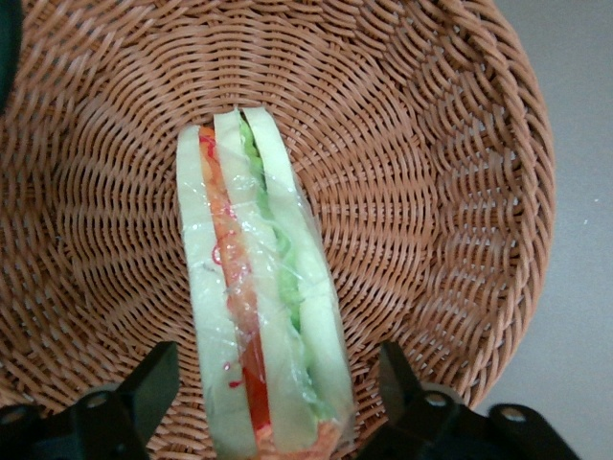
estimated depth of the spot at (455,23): 0.16 m
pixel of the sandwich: (257,316)
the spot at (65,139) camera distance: 0.20 m
